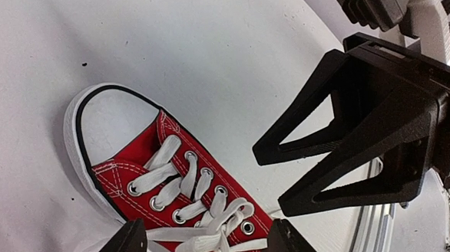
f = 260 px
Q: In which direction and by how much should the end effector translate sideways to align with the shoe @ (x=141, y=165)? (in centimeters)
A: Left 4.5 centimeters.
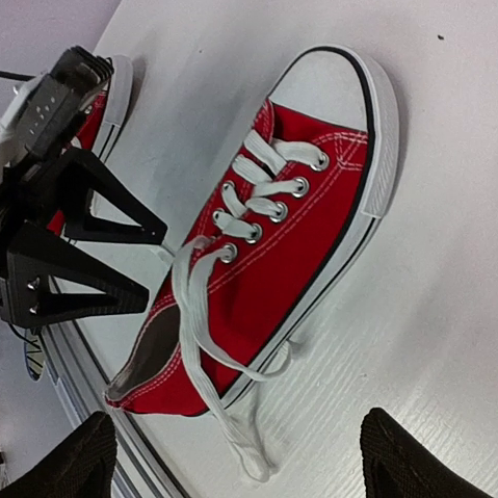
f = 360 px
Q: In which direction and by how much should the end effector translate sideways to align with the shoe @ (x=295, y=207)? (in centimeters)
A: Right 2.5 centimeters.
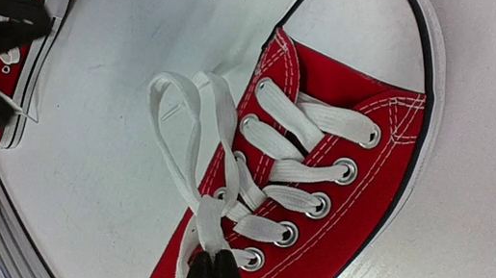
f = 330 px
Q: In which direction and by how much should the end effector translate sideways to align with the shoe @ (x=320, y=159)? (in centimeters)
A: Right 3.7 centimeters.
